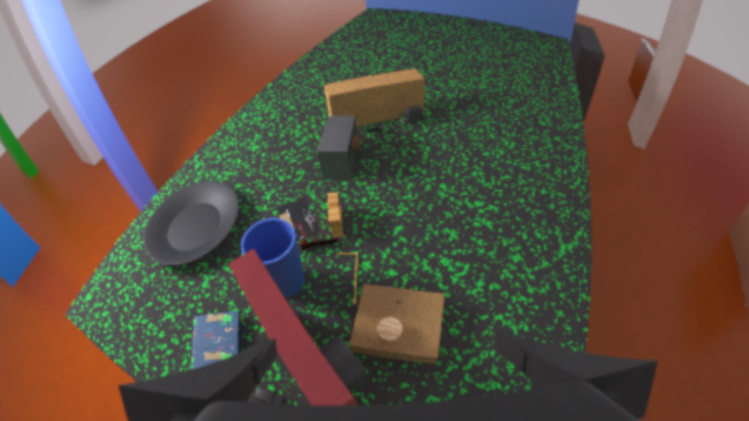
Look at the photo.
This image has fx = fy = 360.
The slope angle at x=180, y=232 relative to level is 0 deg.
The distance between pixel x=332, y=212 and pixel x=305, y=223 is 0.066 meters.
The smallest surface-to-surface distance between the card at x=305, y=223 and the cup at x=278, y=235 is 0.043 meters.
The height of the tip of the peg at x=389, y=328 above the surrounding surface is 0.013 meters.
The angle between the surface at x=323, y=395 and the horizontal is 0 deg.
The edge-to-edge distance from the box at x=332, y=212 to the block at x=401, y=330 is 0.104 meters.
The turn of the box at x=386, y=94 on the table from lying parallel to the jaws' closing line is 14 deg.
